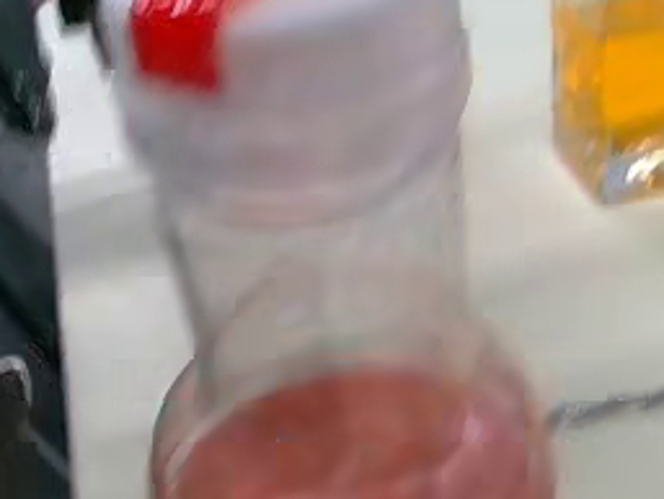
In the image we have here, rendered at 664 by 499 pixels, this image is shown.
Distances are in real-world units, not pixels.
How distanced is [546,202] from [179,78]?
339mm

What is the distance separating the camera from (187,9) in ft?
0.301

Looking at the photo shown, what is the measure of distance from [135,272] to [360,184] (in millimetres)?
319

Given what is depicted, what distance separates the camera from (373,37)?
0.302ft

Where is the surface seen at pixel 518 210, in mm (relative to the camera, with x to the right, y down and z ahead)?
(74, -15, 417)

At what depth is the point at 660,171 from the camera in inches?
16.11

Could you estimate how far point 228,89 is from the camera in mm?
93

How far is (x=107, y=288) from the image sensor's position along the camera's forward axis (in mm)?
402

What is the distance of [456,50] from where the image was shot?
0.101 m

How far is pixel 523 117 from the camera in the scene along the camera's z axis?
47.8 centimetres

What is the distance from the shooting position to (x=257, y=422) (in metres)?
0.129

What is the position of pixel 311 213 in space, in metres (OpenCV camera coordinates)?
(-0.002, -0.004, 0.102)

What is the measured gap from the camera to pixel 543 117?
1.560 ft

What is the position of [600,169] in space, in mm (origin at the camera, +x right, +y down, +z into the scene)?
(105, -31, 407)

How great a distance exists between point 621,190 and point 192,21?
1.125 ft
